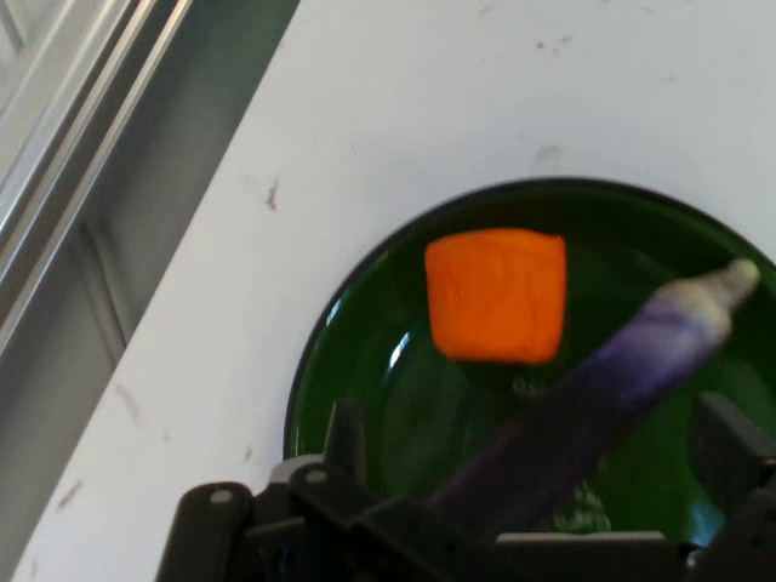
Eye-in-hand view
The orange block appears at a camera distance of 28.5 cm.
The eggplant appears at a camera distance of 28.7 cm.
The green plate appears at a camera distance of 34.3 cm.
